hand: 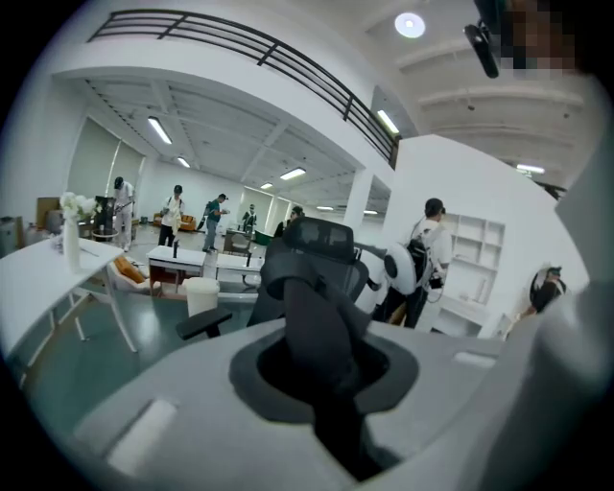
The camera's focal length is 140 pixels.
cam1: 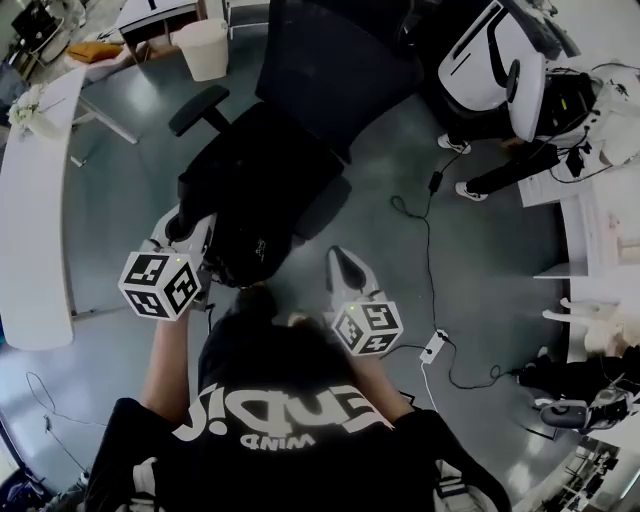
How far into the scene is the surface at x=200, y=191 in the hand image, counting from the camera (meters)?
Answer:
4.15 m, roughly.
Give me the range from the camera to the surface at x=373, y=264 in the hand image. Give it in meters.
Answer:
Approximately 1.61 m.
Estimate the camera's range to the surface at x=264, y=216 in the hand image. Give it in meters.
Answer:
Roughly 4.96 m.
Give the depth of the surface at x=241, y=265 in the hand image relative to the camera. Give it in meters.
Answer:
Maybe 1.54 m.
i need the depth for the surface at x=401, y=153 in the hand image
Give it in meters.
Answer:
The depth is 2.59 m.
